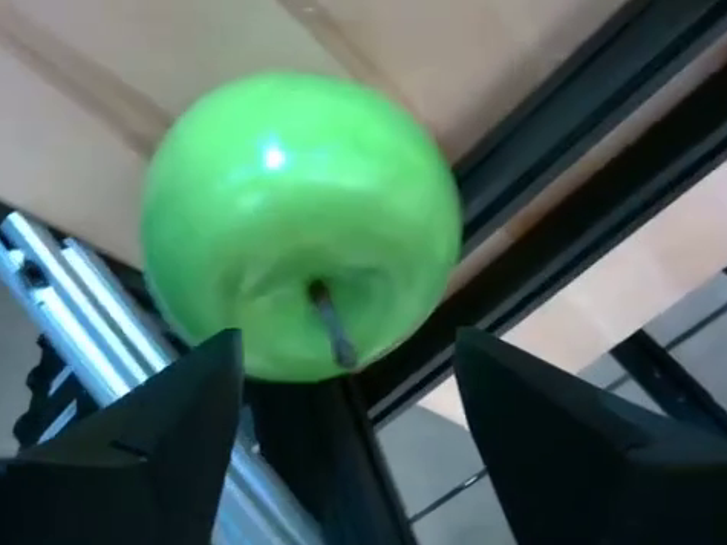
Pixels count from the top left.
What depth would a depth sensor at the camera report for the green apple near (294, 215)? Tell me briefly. The green apple near (294, 215) sits about 0.115 metres away.
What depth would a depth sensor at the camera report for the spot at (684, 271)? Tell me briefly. The spot at (684, 271) sits about 0.293 metres away.
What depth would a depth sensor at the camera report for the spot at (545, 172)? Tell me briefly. The spot at (545, 172) sits about 0.181 metres away.
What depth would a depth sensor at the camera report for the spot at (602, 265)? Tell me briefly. The spot at (602, 265) sits about 0.265 metres away.
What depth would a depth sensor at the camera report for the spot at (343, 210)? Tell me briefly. The spot at (343, 210) sits about 0.118 metres away.
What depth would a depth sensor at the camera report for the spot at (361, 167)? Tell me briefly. The spot at (361, 167) sits about 0.117 metres away.
